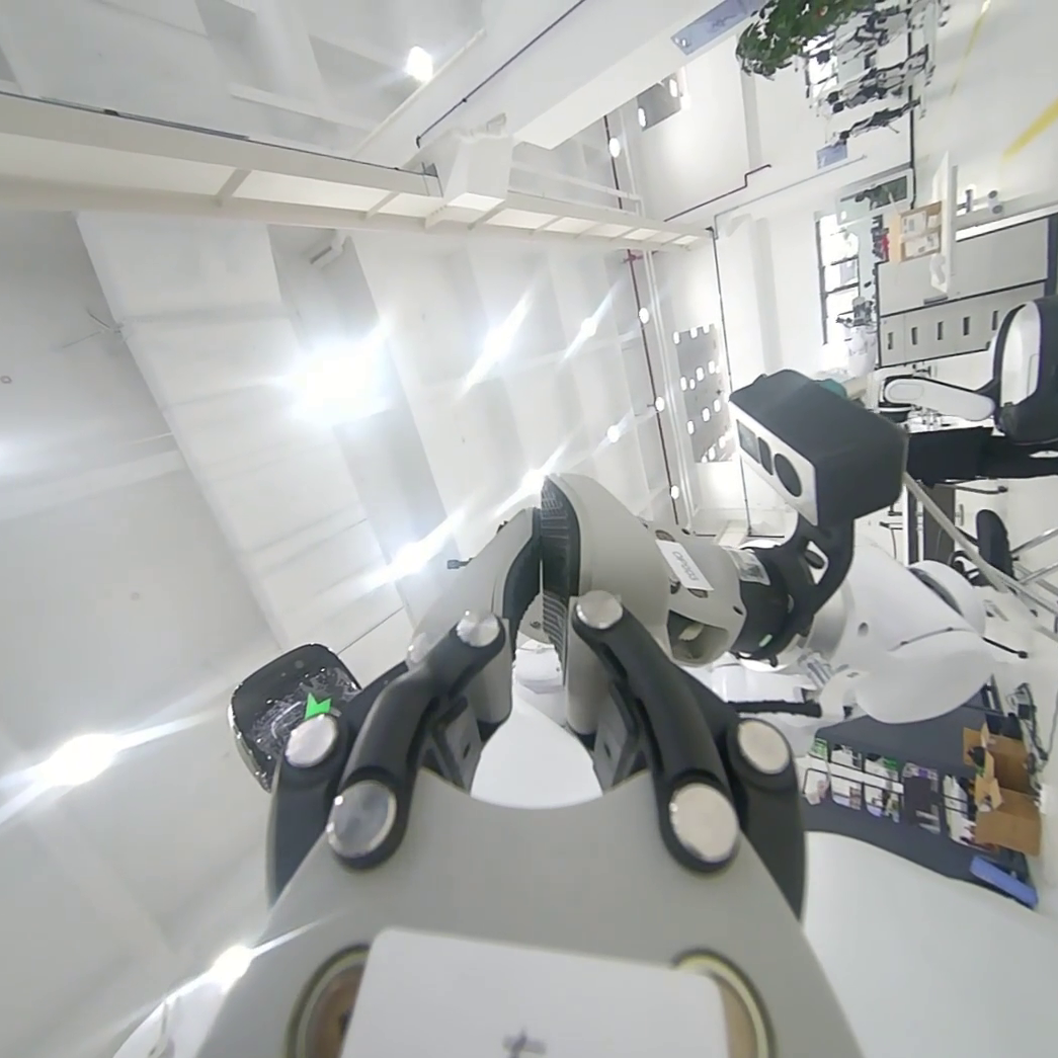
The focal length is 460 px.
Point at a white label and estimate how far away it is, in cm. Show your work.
Position in the image: (435, 1000)
Edges: (357, 999), (720, 999)
Apparent size = 720 − 357 = 363 px
Physical size ≈ 3.6 cm
Distance from the camera = focal length × physical size / apparent size = 460 × 3.6 / 363 = 4.6 cm
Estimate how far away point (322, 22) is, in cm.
422.7
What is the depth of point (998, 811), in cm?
321.3
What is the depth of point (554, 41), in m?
3.88
